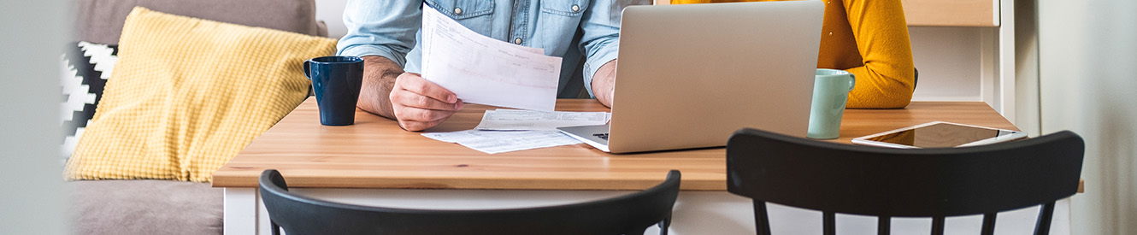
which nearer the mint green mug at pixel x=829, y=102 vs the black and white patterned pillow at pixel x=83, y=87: mint green mug
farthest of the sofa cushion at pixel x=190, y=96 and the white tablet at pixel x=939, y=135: sofa cushion
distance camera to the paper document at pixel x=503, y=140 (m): 1.66
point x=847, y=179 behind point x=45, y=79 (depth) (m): 0.54
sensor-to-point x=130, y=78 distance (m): 2.66
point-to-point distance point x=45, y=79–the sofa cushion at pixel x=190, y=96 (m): 1.96
